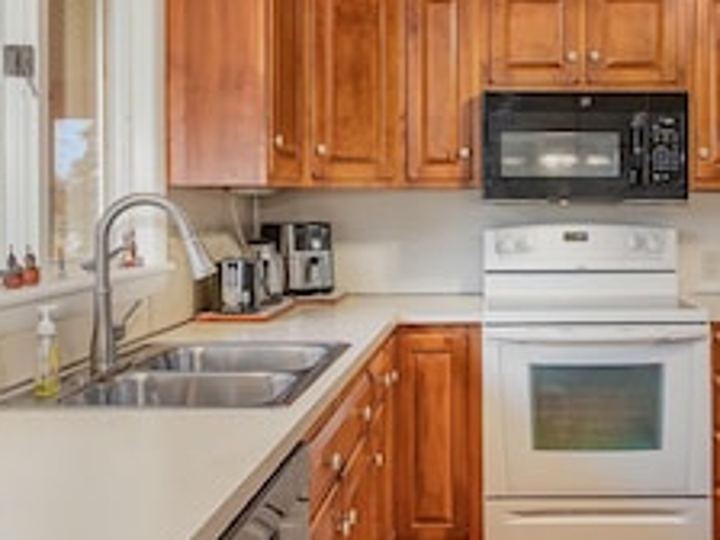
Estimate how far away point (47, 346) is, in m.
1.890
